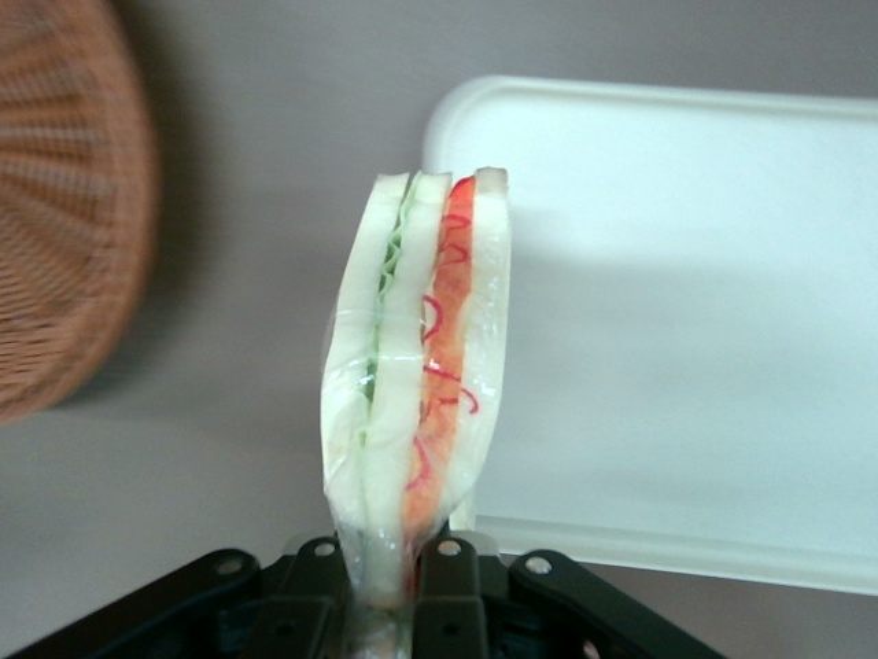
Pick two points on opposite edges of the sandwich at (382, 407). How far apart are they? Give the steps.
Actual span ≈ 4.3 cm
Opposite edges: (321, 401), (496, 419)
Span in pixels = √((496 - 321)² + (419 - 401)²) = 176 px
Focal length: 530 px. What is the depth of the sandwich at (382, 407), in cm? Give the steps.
Depth = focal length × actual span / span in pixels = 530 × 4.3 / 176 = 12.9 cm
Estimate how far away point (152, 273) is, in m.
0.30
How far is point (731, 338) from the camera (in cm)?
28.4
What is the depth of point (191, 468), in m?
0.34
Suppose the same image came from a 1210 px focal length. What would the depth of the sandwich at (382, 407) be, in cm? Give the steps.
Depth = focal length × actual span / span in pixels = 1210 × 4.3 / 176 = 29.6 cm
